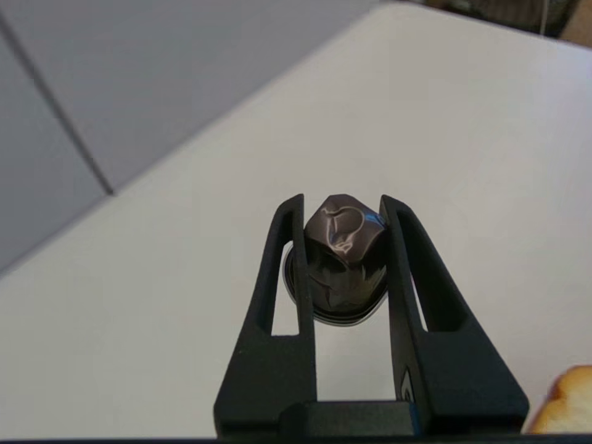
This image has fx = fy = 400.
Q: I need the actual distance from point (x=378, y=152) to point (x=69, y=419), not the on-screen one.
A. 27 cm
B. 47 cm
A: A
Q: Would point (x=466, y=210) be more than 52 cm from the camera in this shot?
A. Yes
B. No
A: B
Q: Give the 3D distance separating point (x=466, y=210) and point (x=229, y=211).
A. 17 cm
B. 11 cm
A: A
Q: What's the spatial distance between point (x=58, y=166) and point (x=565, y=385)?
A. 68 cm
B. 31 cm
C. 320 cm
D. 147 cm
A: B
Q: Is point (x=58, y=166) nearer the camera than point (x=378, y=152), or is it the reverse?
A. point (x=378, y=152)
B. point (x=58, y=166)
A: B
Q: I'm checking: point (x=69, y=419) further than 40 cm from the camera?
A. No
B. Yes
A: A
